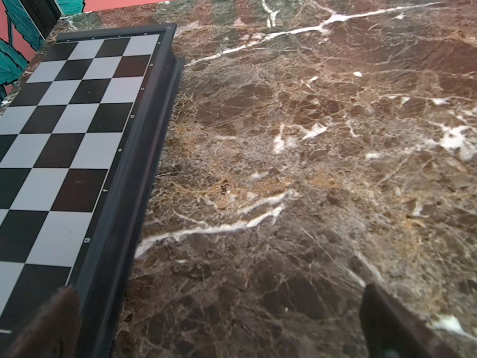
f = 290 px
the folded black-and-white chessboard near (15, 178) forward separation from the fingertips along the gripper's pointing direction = 95 millimeters.
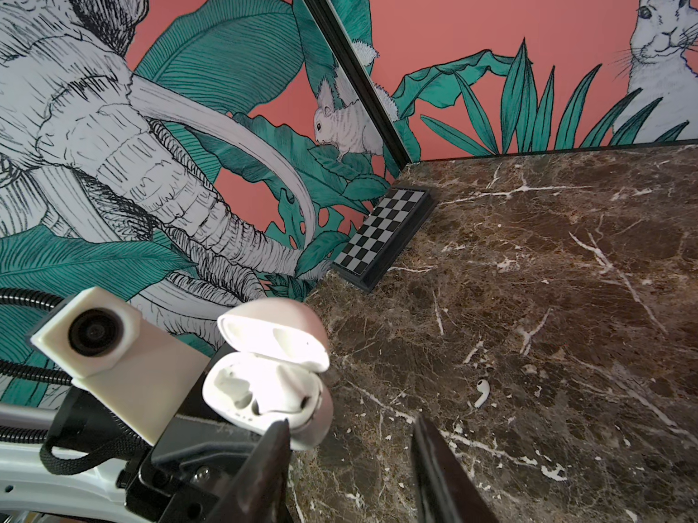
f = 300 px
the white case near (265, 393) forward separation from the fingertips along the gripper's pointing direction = 15 millimeters.
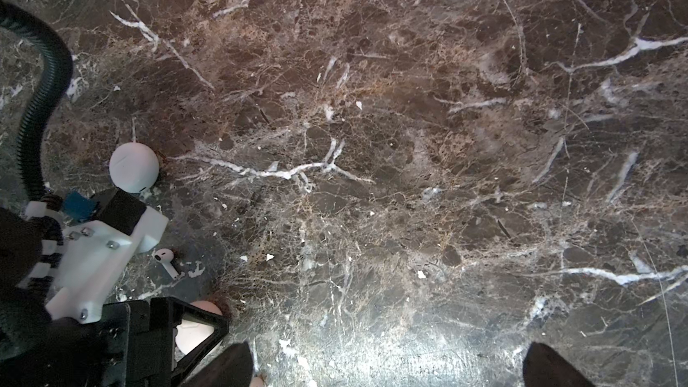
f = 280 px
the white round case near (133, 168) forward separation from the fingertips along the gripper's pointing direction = 208 millimeters.
